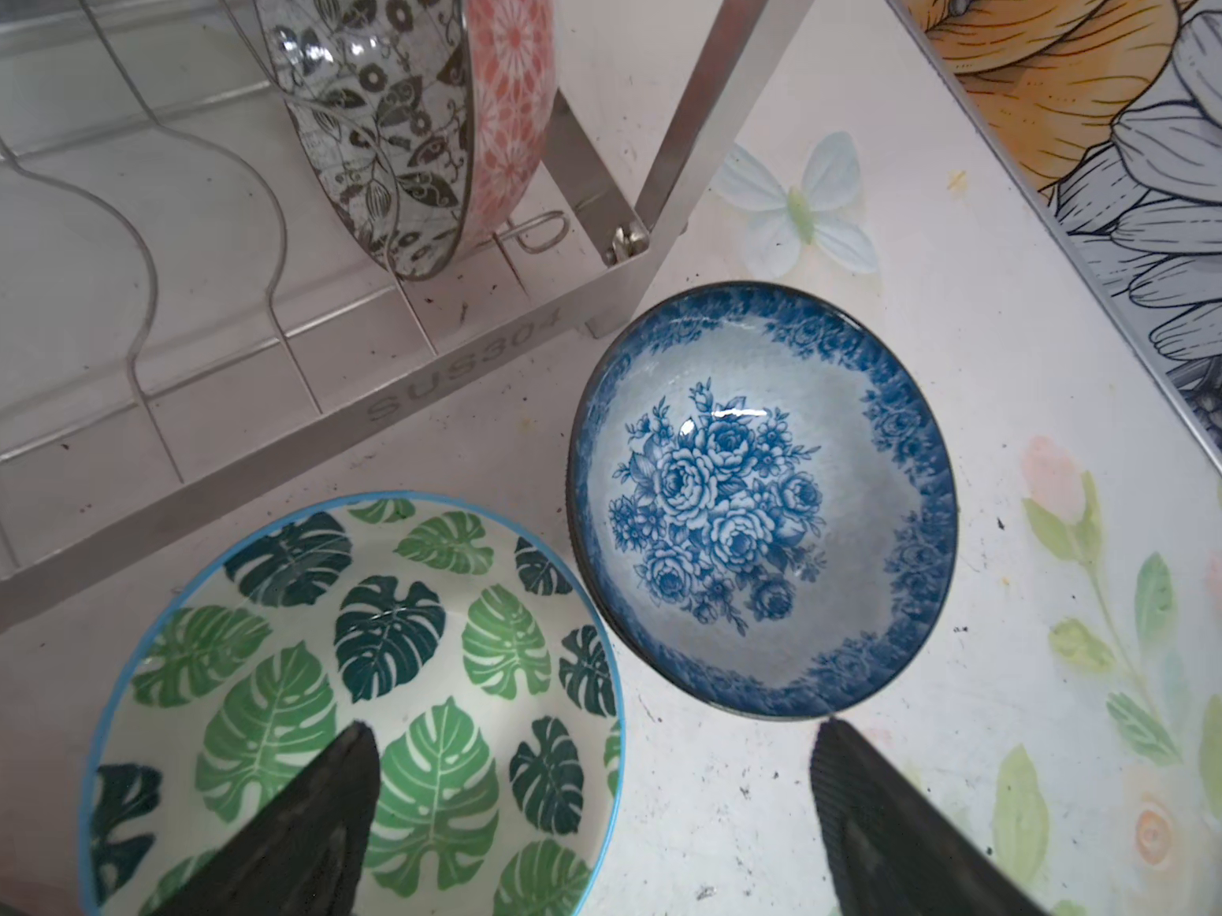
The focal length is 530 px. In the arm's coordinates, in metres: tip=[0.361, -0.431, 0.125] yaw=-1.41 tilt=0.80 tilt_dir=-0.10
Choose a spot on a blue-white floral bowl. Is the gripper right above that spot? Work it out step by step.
Blue-white floral bowl: at (763, 483)
Spot straight below the gripper: (528, 704)
Error right in the picture ≈ 0.084 m
Error up in the picture ≈ 0.070 m
Picture right, in the arm's axes = (cos(yaw), sin(yaw)) = (cos(-1.41), sin(-1.41)) = (0.160, -0.987)
Picture up, in the arm's axes = (-sin(yaw), cos(yaw)) = (0.987, 0.160)
Move = error right × picture right + error up × picture up = 0.084 × (0.160, -0.987) + 0.070 × (0.987, 0.160) = (0.083, -0.072) m
Goal = tip + move = (0.361, -0.431) + (0.083, -0.072) = (0.444, -0.503) m
Length of the move = √(0.083² + (-0.072)²) = 0.110 m
Lined up (within 0.02 m)? 0.110 ≥ 0.02, so no
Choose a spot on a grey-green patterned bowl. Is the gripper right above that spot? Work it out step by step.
Grey-green patterned bowl: at (390, 611)
Spot straight below the gripper: (528, 704)
Error right in the picture ≈ -0.045 m
Error up in the picture ≈ 0.028 m
Picture right, in the arm's axes = (cos(yaw), sin(yaw)) = (cos(-1.41), sin(-1.41)) = (0.160, -0.987)
Picture up, in the arm's axes = (-sin(yaw), cos(yaw)) = (0.987, 0.160)
Move = error right × picture right + error up × picture up = -0.045 × (0.160, -0.987) + 0.028 × (0.987, 0.160) = (0.020, 0.049) m
Goal = tip + move = (0.361, -0.431) + (0.020, 0.049) = (0.381, -0.382) m
Length of the move = √(0.020² + 0.049²) = 0.053 m
Lined up (within 0.02 m)? 0.053 ≥ 0.02, so no
